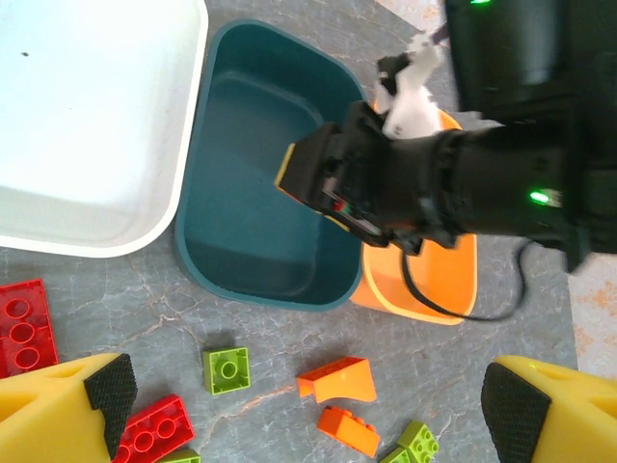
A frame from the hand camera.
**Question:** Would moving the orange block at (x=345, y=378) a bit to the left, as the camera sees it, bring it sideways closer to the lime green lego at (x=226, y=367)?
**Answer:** yes

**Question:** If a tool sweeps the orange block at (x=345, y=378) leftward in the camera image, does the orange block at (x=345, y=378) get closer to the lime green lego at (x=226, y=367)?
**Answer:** yes

